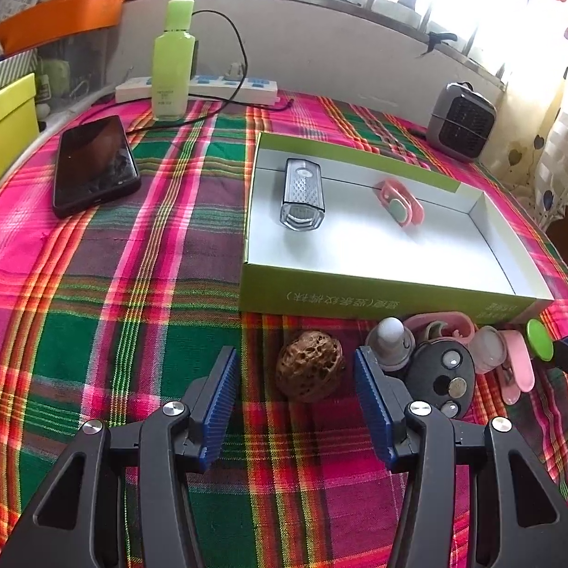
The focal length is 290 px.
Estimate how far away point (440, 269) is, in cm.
19.9
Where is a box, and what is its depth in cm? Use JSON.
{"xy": [474, 272], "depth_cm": 20.9}
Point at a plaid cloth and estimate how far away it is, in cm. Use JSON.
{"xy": [58, 324], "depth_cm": 11.0}
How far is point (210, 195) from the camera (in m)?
0.196
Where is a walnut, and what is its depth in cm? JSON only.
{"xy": [309, 366], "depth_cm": 10.5}
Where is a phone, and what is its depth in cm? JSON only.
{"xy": [96, 170], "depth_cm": 17.8}
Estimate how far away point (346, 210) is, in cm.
21.6
